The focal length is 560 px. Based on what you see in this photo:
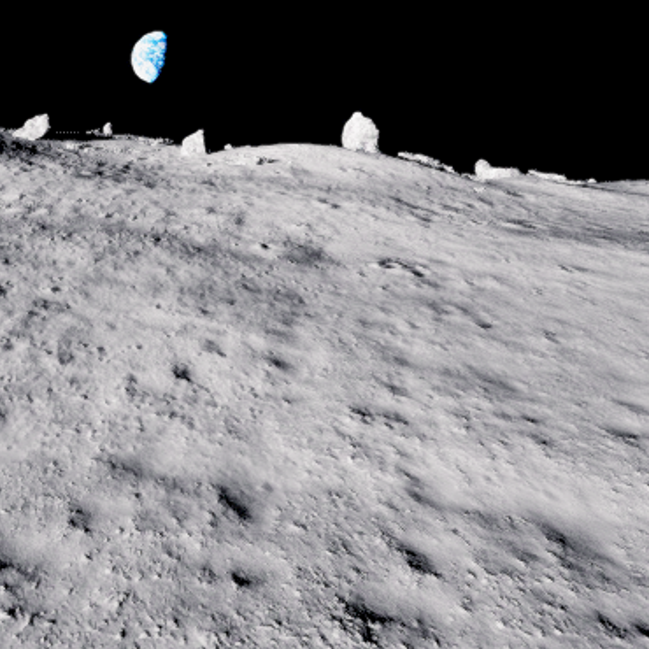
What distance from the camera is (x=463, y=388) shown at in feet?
36.1

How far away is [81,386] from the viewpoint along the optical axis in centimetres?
1029

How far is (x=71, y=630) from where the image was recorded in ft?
18.3

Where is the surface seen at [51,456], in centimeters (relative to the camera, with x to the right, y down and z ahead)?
(-409, 195, 830)

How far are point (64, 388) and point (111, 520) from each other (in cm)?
397

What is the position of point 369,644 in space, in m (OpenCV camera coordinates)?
(0.39, 3.00, 5.76)

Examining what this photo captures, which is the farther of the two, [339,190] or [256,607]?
[339,190]

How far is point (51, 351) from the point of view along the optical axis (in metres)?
11.6

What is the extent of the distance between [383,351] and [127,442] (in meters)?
5.76

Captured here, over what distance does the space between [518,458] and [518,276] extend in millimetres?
10071

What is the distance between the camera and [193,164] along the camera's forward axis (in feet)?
142

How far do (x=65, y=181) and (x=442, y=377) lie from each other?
2860cm

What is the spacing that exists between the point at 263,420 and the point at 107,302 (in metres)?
7.06

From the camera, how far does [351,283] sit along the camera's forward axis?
16660mm

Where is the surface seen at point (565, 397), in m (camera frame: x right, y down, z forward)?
(4.33, 1.25, 10.87)

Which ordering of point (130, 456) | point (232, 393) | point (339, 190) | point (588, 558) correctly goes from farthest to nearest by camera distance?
1. point (339, 190)
2. point (232, 393)
3. point (130, 456)
4. point (588, 558)

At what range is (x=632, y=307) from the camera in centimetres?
1558

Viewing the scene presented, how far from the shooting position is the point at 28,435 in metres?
8.75

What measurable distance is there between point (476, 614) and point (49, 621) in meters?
4.25

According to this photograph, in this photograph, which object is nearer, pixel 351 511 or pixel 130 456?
pixel 351 511

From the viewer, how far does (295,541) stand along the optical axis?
704 cm

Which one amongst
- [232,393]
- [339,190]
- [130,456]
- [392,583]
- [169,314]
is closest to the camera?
[392,583]

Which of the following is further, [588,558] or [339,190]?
[339,190]
